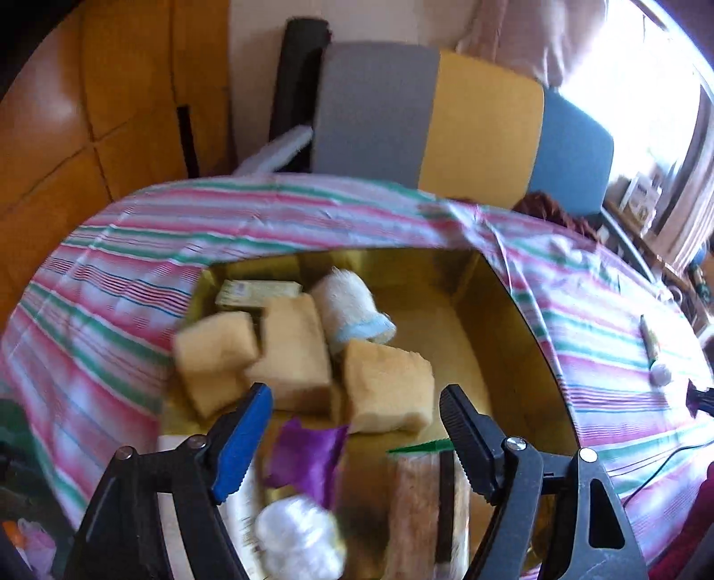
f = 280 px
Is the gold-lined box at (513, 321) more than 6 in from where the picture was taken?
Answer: yep
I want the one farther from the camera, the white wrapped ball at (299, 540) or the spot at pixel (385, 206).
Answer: spot at pixel (385, 206)
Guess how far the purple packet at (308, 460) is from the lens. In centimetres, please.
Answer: 14.0
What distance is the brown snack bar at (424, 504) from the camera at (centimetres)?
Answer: 12.9
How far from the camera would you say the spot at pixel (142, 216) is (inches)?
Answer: 14.6
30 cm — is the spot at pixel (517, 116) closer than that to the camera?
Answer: nope
